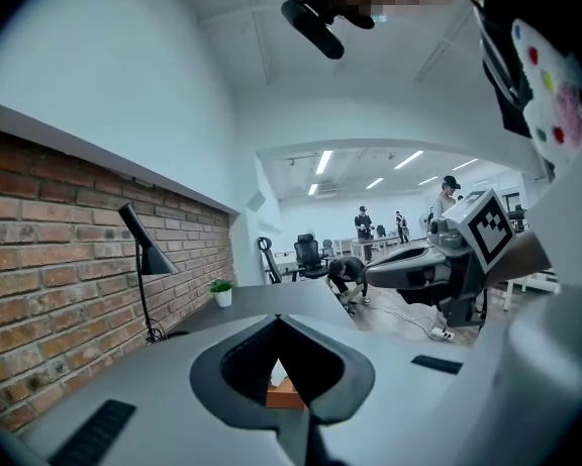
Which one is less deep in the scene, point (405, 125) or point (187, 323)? point (187, 323)
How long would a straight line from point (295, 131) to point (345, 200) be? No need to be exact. 3.9 m
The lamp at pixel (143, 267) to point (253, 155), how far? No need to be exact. 1.5 m
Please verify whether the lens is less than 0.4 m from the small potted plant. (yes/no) no
